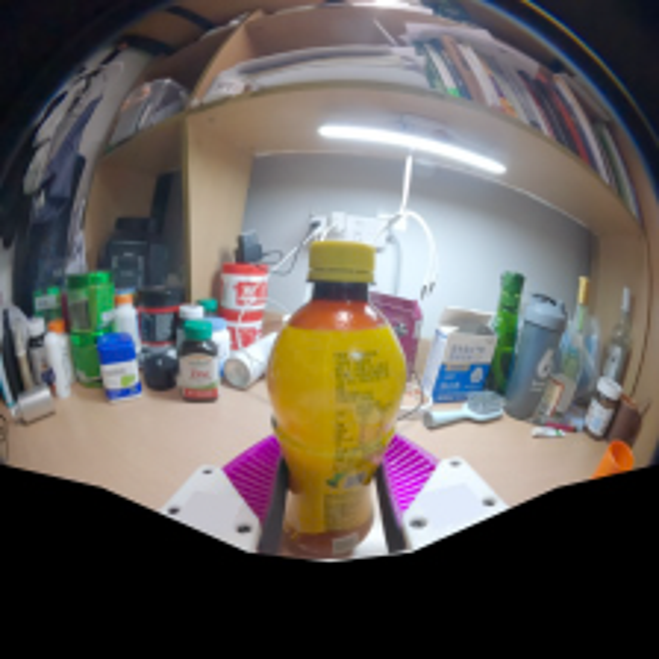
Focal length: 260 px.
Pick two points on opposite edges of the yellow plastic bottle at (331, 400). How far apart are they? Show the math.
Actual span ≈ 4.2 cm
Endpoints: (272, 400), (398, 400)
Span in the image = 398 - 272 = 126 px
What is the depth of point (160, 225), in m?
0.674
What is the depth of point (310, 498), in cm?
9.6
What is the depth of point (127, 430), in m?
0.213
